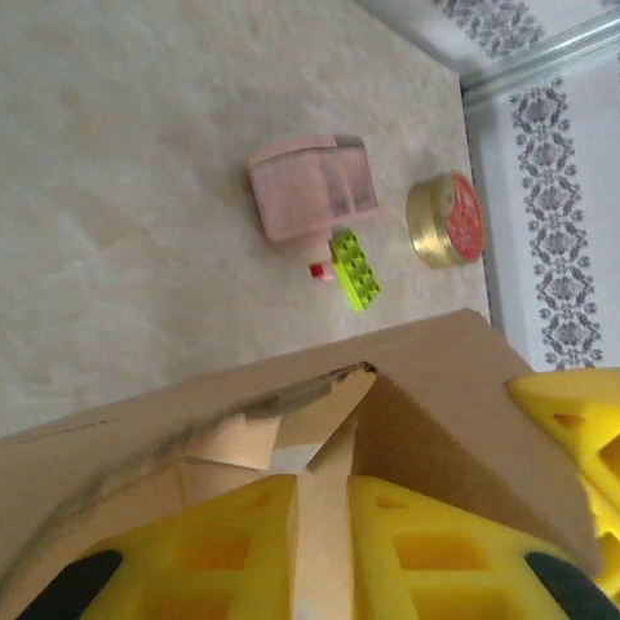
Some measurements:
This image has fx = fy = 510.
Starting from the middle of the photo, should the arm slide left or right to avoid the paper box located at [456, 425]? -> left
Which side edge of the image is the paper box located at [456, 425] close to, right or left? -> right
